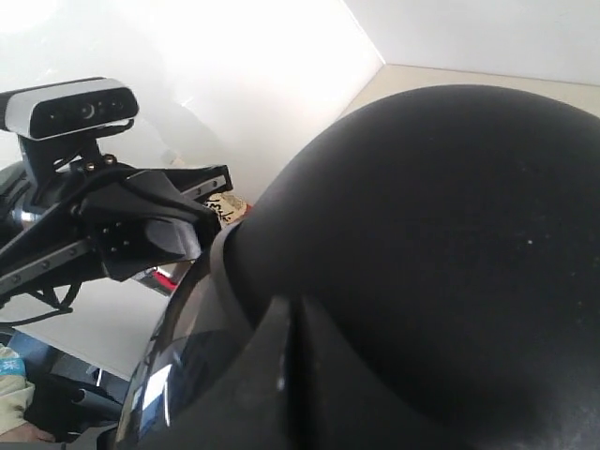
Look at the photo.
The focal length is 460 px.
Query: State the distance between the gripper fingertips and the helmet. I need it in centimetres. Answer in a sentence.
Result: The helmet is 2.8 cm away.
